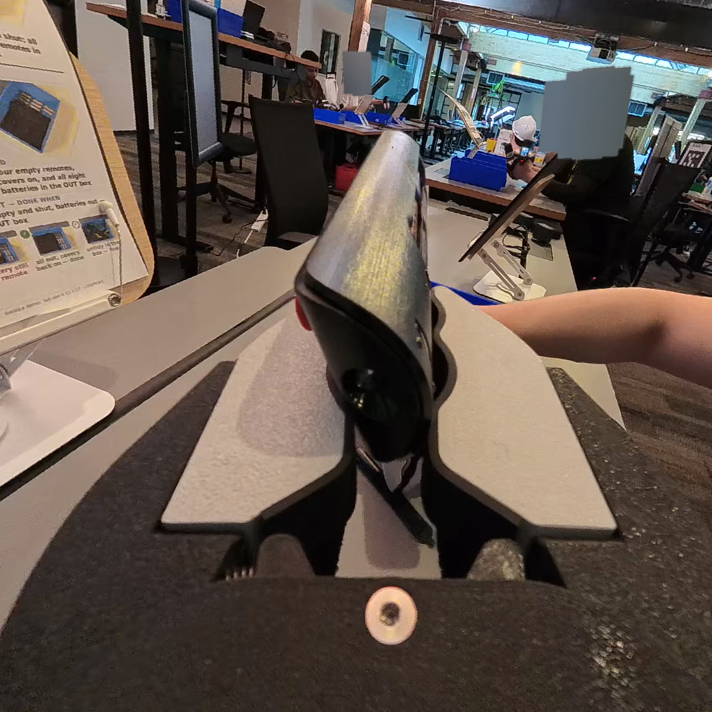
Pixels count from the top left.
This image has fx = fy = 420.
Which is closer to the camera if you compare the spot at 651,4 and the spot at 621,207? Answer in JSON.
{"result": "spot at 621,207"}
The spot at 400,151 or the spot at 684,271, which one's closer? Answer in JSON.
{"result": "spot at 400,151"}
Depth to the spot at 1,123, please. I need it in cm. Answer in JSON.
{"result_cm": 33.5}
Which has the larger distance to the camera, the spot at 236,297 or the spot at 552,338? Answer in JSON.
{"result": "spot at 236,297"}
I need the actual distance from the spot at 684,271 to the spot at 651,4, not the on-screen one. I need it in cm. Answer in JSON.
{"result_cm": 315.1}
